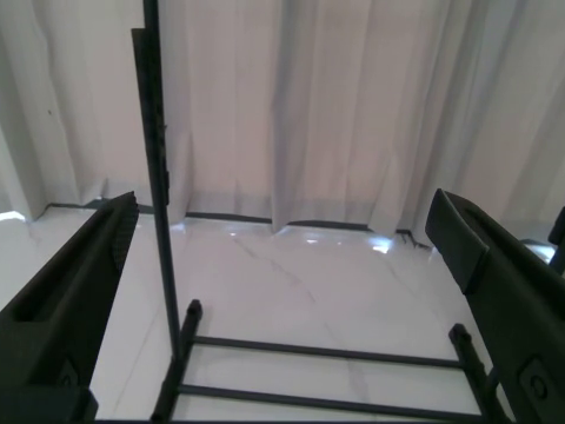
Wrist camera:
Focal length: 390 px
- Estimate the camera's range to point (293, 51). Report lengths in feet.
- 4.0 feet from the camera.
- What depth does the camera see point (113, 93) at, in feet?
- Close to 4.1 feet.
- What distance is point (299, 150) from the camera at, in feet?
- 4.5 feet, roughly.
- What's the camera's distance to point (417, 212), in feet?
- Point (417, 212) sits about 4.7 feet away.
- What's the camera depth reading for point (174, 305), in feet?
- 2.3 feet from the camera.
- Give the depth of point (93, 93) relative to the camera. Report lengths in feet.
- Estimated at 4.2 feet.
